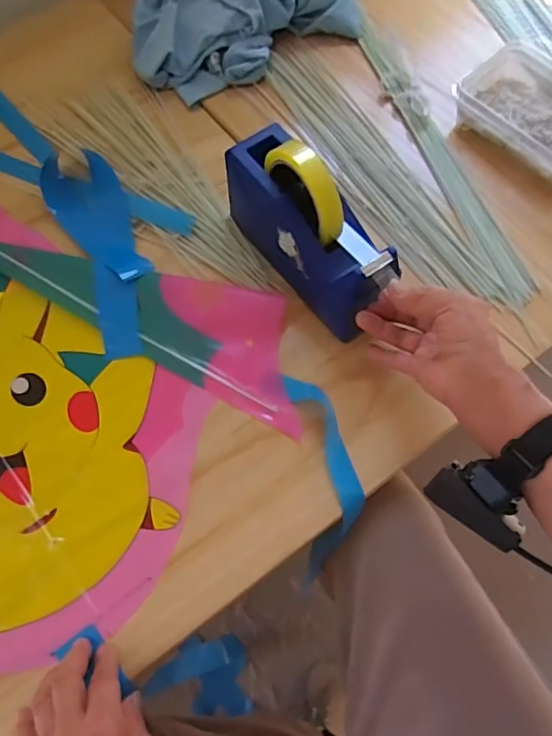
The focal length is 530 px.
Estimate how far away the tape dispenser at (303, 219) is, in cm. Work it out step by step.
Edge pixels: (233, 145), (375, 301)
Physical size: about 20.2 cm
Size in the image = sqrt((375 - 233)^2 + (301 - 145)^2) = 211 px
Depth = focal length * physical size / size in the image = 530 * 20.2 / 211 = 50.7 cm
